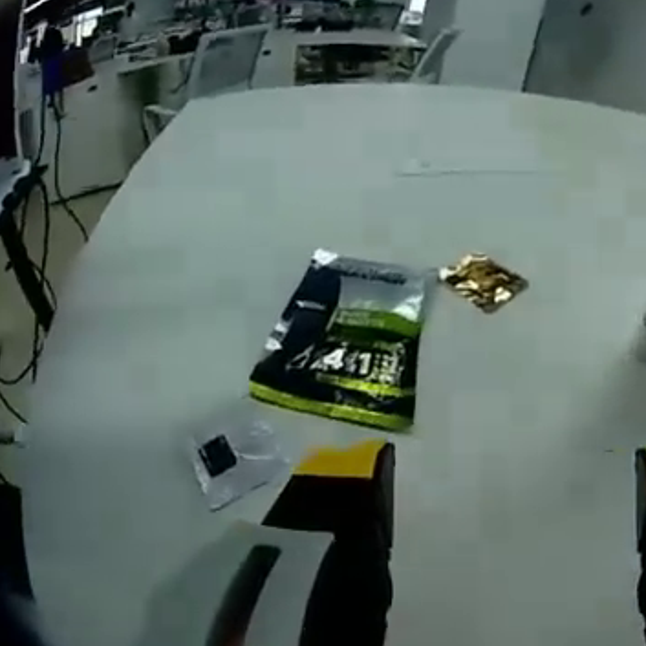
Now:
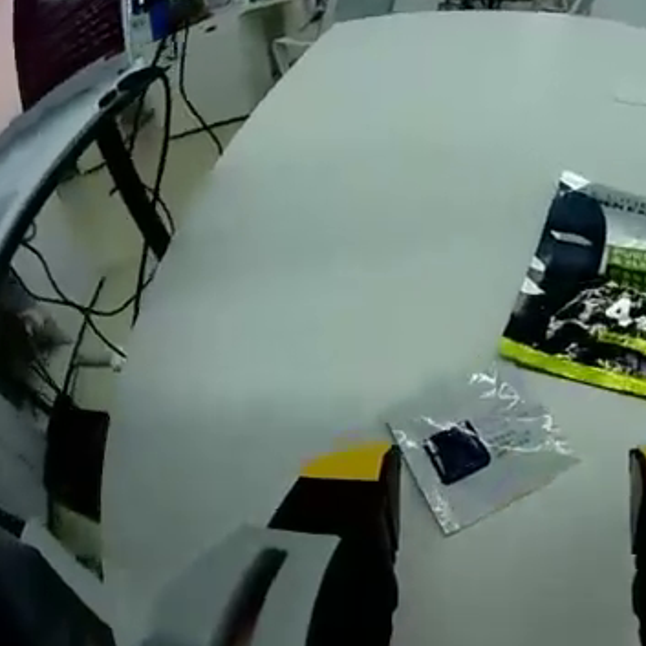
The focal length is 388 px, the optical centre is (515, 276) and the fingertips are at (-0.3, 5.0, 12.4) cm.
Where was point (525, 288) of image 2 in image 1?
[269, 345]
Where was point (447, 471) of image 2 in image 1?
[213, 468]
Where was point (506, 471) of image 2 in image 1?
[246, 470]
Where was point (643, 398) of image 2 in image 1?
[347, 421]
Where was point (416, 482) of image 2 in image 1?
[196, 476]
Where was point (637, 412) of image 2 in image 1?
[343, 432]
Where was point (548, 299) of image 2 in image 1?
[285, 352]
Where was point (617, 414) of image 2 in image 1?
[327, 433]
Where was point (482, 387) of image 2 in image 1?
[236, 414]
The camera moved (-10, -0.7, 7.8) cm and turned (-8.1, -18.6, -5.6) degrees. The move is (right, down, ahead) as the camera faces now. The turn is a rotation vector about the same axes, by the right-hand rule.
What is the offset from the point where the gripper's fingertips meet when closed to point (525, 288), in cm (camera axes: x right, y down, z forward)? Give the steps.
Same point in image 1: (269, 345)
Lens distortion: too large to triangulate
Depth ≈ 21.0 cm
Right of the camera = (x − centre x) × depth ÷ focal length = (525 − 515) × 21.0 ÷ 388 = 0.5 cm
Down from the camera = (y − centre y) × depth ÷ focal length = (288 − 276) × 21.0 ÷ 388 = 0.6 cm
Offset = (right, down, depth) − fingertips = (0.5, 0.6, 21.0) − (-0.3, 5.0, 12.4) = (0.8, -4.4, 8.6) cm
If I closed now, would that point be between the fingertips? no
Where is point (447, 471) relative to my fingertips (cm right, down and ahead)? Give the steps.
Same point in image 1: (213, 468)
Lens distortion: too large to triangulate
Depth ≈ 14.4 cm
Right of the camera ≈ -2.8 cm
Down from the camera ≈ 8.0 cm
Offset = (right, down, depth) − fingertips = (-2.8, 8.0, 14.4) − (-0.3, 5.0, 12.4) = (-2.5, 3.0, 2.0) cm
If I closed now, would that point be between the fingertips? no
